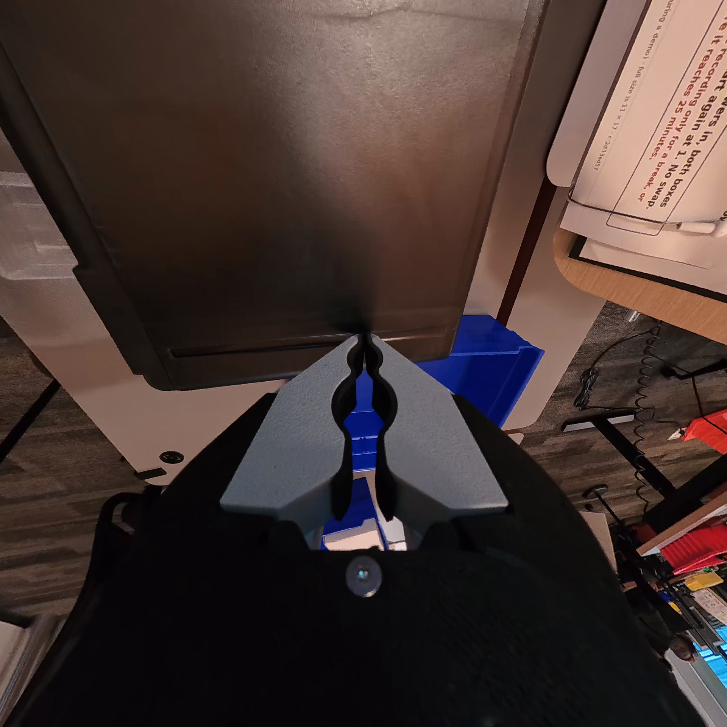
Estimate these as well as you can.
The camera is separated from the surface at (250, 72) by 3.4 inches.
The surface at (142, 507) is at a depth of 41.2 inches.
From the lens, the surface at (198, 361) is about 5.6 inches away.
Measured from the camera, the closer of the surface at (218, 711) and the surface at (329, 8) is the surface at (218, 711).
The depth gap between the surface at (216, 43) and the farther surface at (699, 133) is 4.2 inches.
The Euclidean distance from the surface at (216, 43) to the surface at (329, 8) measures 1.3 inches.
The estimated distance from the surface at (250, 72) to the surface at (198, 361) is 4.3 inches.
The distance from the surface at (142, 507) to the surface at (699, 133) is 56.7 inches.
